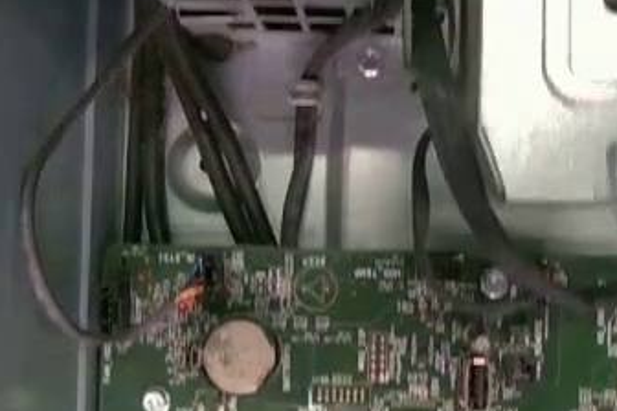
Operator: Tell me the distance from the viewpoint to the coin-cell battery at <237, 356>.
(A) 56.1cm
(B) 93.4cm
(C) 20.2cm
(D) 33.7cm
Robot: C
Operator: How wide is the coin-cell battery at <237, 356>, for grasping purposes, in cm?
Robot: 2.0cm.
